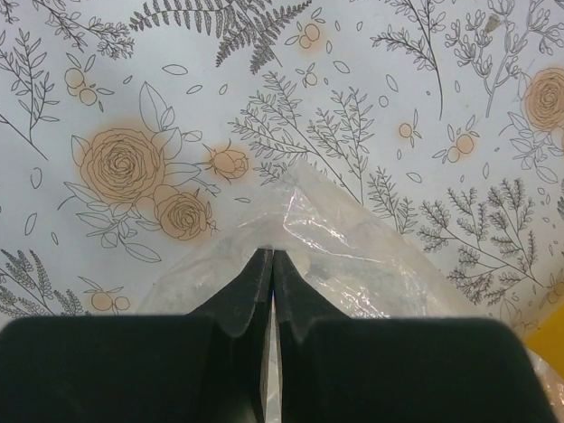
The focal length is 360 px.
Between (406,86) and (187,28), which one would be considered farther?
(406,86)

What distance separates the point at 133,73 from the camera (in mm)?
179

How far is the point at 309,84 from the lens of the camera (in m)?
0.198

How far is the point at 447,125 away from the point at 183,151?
159 millimetres

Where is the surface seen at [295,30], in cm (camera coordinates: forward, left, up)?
(19.1, -0.7, 9.8)

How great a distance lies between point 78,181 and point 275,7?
0.139m

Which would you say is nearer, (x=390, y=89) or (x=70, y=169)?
(x=70, y=169)

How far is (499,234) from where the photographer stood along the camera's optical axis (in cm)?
24.1

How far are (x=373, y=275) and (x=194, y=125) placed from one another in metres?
0.142

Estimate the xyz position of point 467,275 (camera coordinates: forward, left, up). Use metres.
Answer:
(0.242, -0.127, -0.043)

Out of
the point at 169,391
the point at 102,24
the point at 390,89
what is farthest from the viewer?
the point at 390,89

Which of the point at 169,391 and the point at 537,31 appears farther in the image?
the point at 537,31

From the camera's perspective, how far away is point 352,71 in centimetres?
20.1

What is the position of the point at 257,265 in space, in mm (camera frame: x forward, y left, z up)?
(119, 8, -18)

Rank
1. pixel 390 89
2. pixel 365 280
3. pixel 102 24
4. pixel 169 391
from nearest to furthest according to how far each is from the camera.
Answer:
pixel 169 391 < pixel 102 24 < pixel 390 89 < pixel 365 280

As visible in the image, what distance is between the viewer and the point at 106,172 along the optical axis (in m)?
0.185

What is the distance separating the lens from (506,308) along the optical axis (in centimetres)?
25.4

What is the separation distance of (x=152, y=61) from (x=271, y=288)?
13.9 cm

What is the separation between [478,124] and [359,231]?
0.331ft

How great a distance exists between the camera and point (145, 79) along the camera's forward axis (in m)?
0.181

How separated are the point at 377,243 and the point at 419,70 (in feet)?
0.348

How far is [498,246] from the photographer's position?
0.795ft

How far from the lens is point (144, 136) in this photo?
18.6cm
